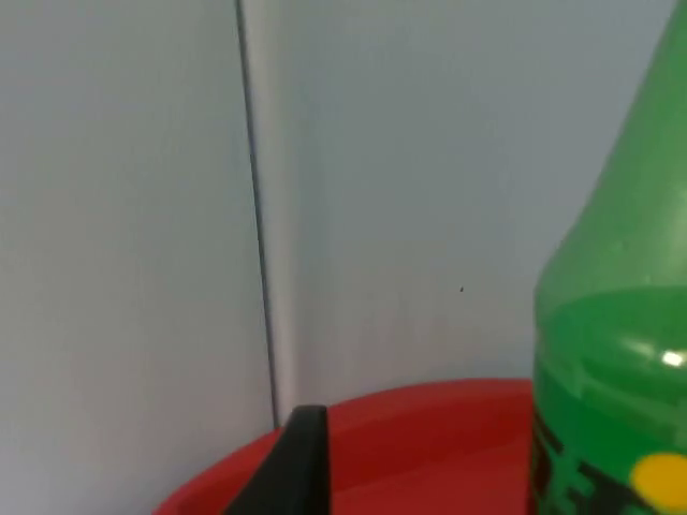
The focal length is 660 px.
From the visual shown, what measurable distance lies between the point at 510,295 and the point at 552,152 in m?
0.080

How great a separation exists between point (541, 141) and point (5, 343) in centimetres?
26.4

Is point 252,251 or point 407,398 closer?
point 252,251

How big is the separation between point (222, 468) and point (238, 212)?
11.3cm

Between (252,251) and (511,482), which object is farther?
(511,482)

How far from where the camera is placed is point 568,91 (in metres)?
0.340

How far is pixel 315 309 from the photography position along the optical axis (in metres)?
0.311

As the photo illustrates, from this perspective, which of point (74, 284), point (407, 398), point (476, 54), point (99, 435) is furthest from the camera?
point (407, 398)

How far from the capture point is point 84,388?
0.887 feet

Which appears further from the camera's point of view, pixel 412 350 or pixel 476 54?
pixel 412 350

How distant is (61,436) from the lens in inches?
10.72

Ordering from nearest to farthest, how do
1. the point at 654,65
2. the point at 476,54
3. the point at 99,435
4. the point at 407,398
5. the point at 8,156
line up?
the point at 8,156 < the point at 99,435 < the point at 476,54 < the point at 407,398 < the point at 654,65

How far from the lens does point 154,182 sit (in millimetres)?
257

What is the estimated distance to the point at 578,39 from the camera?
1.085 ft

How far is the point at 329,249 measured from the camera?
0.304 m

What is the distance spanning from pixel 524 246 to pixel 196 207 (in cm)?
18.4

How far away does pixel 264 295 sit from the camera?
29.8 cm

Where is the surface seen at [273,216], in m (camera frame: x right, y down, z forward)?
(-0.032, -0.023, 0.286)

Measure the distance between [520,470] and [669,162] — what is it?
0.646 ft

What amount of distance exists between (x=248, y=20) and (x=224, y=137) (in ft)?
0.148

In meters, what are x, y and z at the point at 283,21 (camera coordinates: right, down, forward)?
(-0.025, -0.097, 0.260)

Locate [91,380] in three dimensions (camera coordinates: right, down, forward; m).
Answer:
(-0.104, 0.045, 0.271)

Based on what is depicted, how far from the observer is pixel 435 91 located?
0.302m
